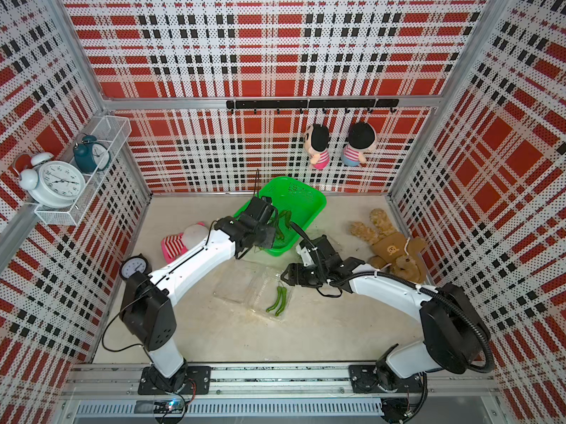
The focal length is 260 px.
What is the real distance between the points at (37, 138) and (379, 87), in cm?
103.5
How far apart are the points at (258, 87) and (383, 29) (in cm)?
40.5
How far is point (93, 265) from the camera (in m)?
0.886
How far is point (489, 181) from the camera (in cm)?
75.8
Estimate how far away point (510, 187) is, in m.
0.694
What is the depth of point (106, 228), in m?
0.966
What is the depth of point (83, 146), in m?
0.715
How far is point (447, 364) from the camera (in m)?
0.456
